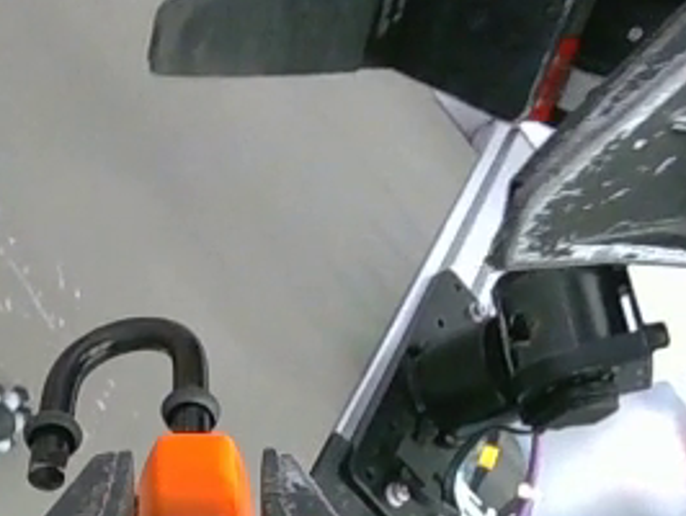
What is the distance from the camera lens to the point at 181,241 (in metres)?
0.54

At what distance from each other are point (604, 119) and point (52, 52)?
42.8 cm

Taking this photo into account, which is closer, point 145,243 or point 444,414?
point 145,243

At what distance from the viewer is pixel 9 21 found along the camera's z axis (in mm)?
512

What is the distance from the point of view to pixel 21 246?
461mm

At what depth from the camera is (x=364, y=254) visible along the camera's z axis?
658 mm

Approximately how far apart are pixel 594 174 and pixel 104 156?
15.94 inches

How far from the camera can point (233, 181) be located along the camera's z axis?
59.1 centimetres

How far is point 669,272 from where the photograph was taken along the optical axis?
53.1 cm

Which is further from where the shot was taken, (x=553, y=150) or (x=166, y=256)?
(x=166, y=256)

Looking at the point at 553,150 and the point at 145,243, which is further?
the point at 145,243

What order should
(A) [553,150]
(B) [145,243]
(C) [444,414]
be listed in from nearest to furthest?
(A) [553,150]
(B) [145,243]
(C) [444,414]

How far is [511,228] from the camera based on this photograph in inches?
5.94

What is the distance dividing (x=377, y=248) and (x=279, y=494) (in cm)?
55.0

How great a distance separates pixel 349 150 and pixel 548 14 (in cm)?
46.1

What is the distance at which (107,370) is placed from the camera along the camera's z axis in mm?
467

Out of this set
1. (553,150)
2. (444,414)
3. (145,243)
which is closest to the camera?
(553,150)

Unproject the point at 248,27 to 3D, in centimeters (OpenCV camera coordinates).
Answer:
(-2.0, -4.8, 21.5)

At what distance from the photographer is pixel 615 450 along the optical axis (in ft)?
2.54

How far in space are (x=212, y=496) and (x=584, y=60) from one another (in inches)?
5.74

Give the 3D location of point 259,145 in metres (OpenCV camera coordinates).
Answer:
(-0.053, -0.068, 0.623)

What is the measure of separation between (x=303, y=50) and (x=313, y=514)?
0.14m

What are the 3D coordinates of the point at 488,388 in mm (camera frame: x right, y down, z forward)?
(79, 73, 576)
